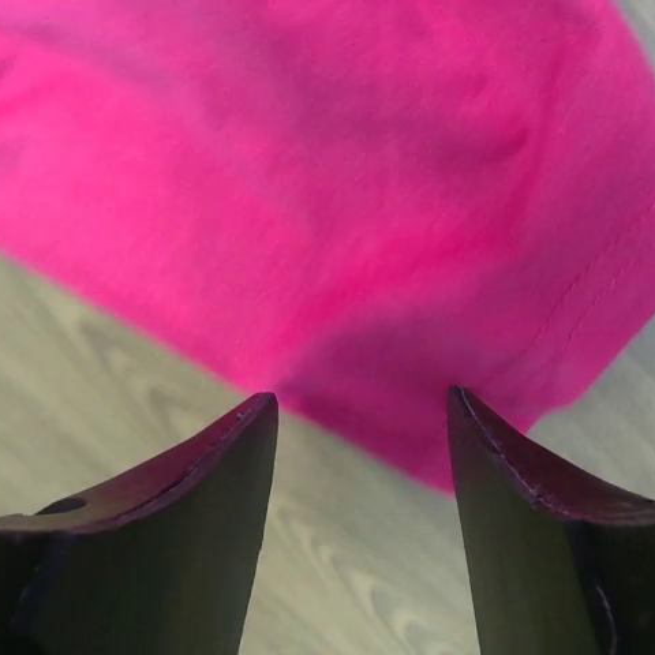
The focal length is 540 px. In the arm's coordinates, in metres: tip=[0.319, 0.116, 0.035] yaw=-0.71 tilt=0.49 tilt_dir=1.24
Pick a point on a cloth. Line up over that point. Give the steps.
Cloth: pixel (369, 205)
Where the gripper would land: (368, 382)
Gap right in the picture ≈ 0.003 m
Gap up in the picture ≈ 0.052 m
Picture right, in the arm's axes = (cos(yaw), sin(yaw)) = (cos(-0.71), sin(-0.71)) = (0.758, -0.652)
Picture up, in the arm's axes = (-sin(yaw), cos(yaw)) = (0.652, 0.758)
Move = gap right × picture right + gap up × picture up = 0.003 × (0.758, -0.652) + 0.052 × (0.652, 0.758) = (0.036, 0.037) m
Target = tip + move = (0.319, 0.116) + (0.036, 0.037) = (0.355, 0.153) m
Distance to move = √(0.036² + 0.037²) = 0.052 m
Already lined up (within 0.02 m)? 0.052 ≥ 0.02, so no
